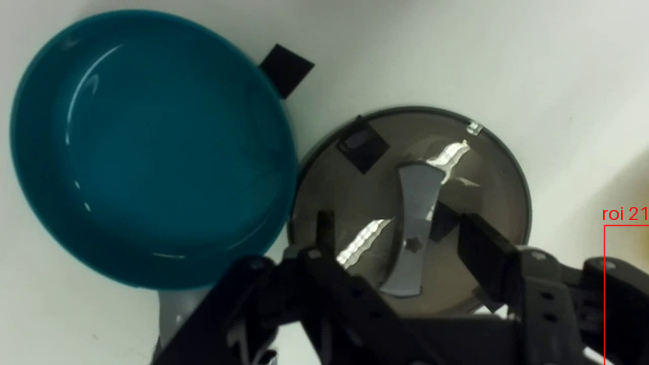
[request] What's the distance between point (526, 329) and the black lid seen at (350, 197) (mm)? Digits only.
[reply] 100
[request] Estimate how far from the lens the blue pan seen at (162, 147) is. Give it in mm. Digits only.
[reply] 169
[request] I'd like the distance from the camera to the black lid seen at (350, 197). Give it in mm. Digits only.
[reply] 172
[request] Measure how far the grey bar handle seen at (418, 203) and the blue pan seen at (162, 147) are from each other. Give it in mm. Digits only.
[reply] 119
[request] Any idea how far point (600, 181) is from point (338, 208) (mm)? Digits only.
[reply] 121
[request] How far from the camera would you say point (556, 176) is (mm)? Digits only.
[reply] 172
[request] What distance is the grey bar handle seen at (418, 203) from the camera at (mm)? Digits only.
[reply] 170
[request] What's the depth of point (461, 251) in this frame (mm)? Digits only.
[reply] 165
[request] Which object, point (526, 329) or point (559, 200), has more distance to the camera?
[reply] point (559, 200)
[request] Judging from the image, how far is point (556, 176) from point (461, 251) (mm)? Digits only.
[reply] 58
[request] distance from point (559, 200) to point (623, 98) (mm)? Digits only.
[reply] 51
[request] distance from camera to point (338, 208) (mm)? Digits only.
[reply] 174
